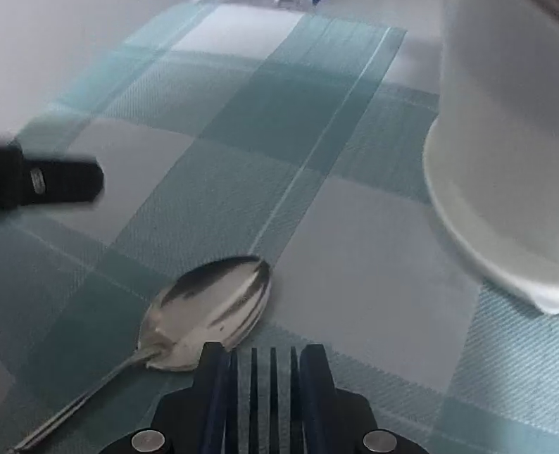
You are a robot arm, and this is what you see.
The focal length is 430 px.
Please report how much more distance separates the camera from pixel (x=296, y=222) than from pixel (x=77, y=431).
Approx. 4.6 cm
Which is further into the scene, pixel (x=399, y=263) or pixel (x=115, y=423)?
Pixel (x=399, y=263)
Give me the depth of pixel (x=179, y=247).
Approx. 17.9 cm
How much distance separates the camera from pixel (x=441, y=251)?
Approx. 16.4 cm
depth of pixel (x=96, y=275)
Approx. 17.5 cm
